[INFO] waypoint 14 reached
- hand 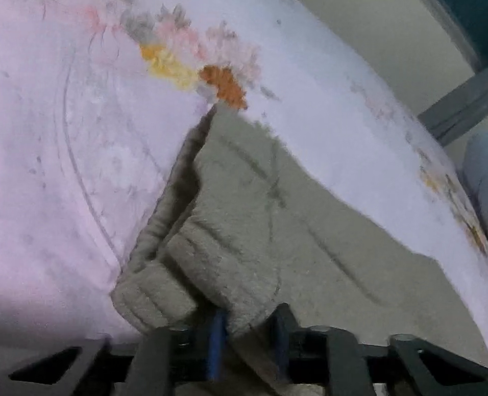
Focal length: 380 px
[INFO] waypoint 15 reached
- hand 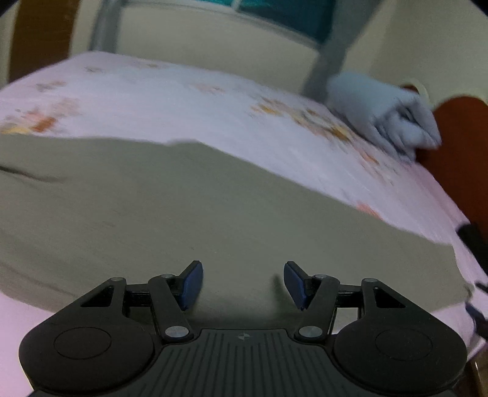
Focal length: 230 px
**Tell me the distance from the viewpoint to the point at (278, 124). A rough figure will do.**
approx. 55 cm

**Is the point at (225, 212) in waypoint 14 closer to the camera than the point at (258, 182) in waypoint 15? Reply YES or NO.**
YES

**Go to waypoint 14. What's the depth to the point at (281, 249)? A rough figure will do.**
approx. 19 cm

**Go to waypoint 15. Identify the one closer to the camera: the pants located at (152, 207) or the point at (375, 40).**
the pants located at (152, 207)

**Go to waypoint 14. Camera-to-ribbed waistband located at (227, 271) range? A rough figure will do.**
approx. 14 cm

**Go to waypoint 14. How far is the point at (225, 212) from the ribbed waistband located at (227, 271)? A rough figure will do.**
approx. 4 cm

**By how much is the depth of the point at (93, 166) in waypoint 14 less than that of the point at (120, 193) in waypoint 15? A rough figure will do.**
4 cm

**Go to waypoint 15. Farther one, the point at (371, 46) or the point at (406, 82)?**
the point at (371, 46)

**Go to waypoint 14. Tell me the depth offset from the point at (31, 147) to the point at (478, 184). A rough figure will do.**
approx. 104 cm

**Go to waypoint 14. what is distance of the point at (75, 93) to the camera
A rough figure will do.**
approx. 17 cm

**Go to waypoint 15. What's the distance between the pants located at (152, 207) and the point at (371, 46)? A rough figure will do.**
approx. 209 cm

